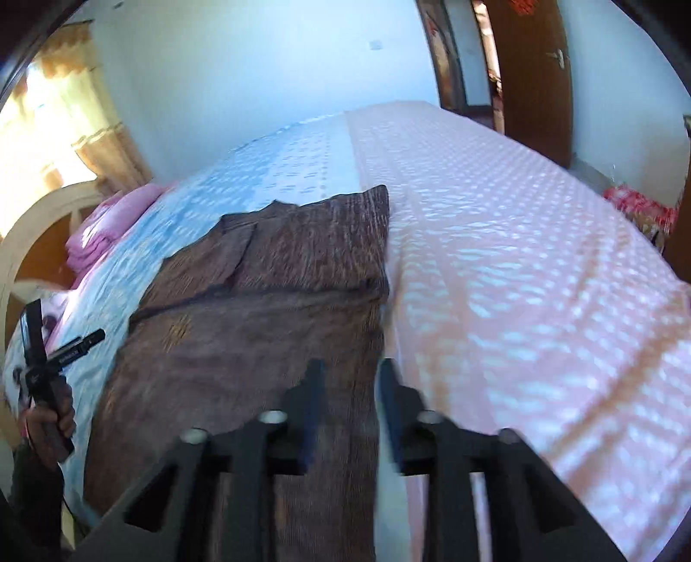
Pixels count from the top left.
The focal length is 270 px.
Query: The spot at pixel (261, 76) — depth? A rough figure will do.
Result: From the lens, the spot at pixel (261, 76) is about 1480 mm away.
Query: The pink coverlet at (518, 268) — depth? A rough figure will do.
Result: From the lens, the pink coverlet at (518, 268) is about 211 mm away.
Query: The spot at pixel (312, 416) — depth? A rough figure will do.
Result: From the lens, the spot at pixel (312, 416) is about 80 mm away.
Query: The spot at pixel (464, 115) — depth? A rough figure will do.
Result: From the lens, the spot at pixel (464, 115) is about 2708 mm away.
